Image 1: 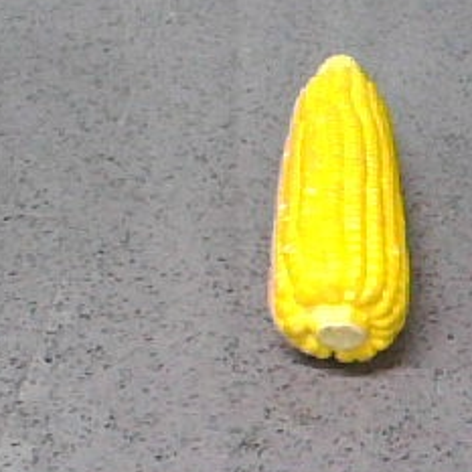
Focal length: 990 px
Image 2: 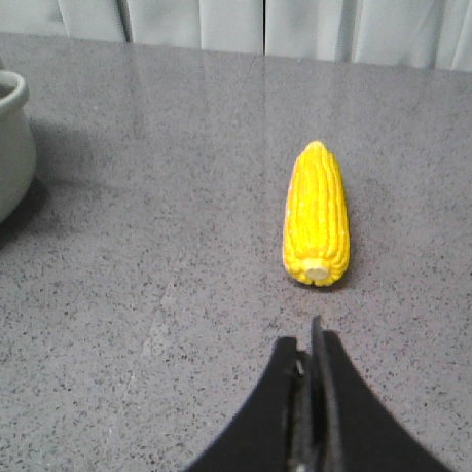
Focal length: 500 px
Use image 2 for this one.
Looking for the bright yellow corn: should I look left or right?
right
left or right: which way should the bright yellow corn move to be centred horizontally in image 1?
left
